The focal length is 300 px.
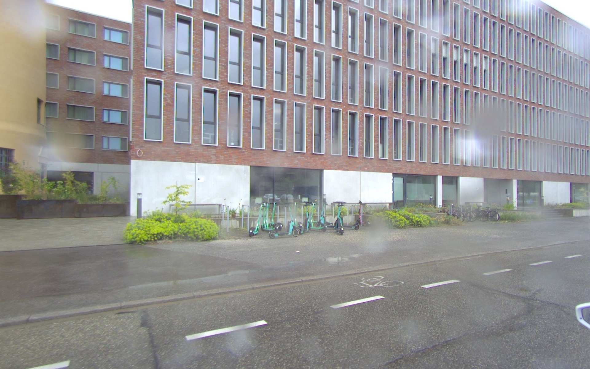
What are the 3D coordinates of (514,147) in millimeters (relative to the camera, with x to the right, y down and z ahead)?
(21157, -3640, 29501)

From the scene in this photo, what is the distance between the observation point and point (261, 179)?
23.6 m

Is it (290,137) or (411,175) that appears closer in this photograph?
(290,137)

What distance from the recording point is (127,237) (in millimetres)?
8966

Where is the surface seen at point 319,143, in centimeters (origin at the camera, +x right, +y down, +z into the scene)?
(143, -267, 1953)

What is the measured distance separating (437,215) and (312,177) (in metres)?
7.87

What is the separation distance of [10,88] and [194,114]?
15.1m

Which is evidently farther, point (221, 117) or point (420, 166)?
point (420, 166)

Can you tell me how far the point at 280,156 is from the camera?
1794cm

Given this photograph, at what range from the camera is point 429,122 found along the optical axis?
945 inches

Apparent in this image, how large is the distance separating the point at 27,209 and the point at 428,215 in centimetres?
1920

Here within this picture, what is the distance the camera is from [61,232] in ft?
29.9

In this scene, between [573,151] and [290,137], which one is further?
[573,151]

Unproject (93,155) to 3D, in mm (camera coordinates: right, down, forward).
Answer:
(-22742, -3352, 33827)

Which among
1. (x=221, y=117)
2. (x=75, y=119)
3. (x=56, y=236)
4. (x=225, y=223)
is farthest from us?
(x=75, y=119)

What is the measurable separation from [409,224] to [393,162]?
8184 millimetres

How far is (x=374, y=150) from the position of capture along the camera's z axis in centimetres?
2141

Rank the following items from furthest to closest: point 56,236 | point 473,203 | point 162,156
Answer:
point 473,203
point 162,156
point 56,236

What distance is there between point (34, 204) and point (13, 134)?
11494 mm

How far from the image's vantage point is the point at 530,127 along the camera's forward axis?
3138 centimetres

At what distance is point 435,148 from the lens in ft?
79.9

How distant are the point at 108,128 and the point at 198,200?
26362 mm

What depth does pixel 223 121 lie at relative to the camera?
16.4 m
